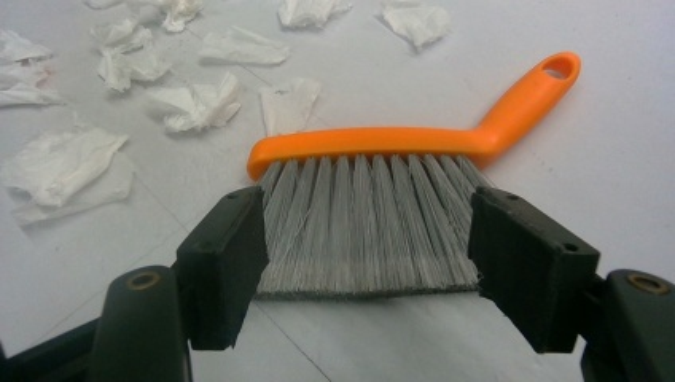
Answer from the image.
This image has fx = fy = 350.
How far does the camera sit from the spot at pixel (362,174)?
[1] 3.1 inches
[2] 12.1 inches
[3] 6.1 inches
-> [3]
Looking at this photo, is the spot at pixel (600,32) or the brush at (398,207) farther from where the picture was taken?
[1] the spot at pixel (600,32)
[2] the brush at (398,207)
-> [1]
Please estimate how far the spot at pixel (600,32) lies from the spot at pixel (537,40).
[1] 1.1 inches
[2] 3.5 inches
[3] 2.0 inches
-> [3]
I want to know how far the spot at pixel (102,105) is from the camera.
[1] 16.6 inches
[2] 7.8 inches
-> [2]
In this photo, does the spot at pixel (537,40) lie less than 3.9 inches from the point the shot was taken from?
[1] No
[2] Yes
-> [1]
Tell me: the spot at pixel (245,196) or the spot at pixel (583,66), which is nearer the camera?
[1] the spot at pixel (245,196)
[2] the spot at pixel (583,66)
-> [1]
